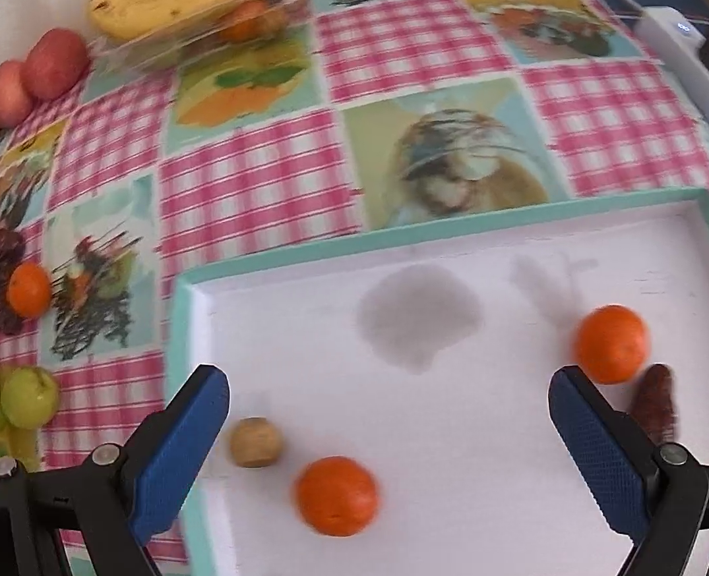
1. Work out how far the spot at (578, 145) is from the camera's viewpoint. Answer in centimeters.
20.4 centimeters.
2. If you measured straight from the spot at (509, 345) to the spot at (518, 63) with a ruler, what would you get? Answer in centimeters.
18.5 centimeters.
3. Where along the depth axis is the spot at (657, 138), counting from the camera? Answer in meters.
0.196 meters.
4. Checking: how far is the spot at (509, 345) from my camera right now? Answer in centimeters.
18.0 centimeters.
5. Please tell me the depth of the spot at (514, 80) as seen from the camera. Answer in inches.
8.7 inches.
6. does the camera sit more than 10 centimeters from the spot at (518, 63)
Yes.
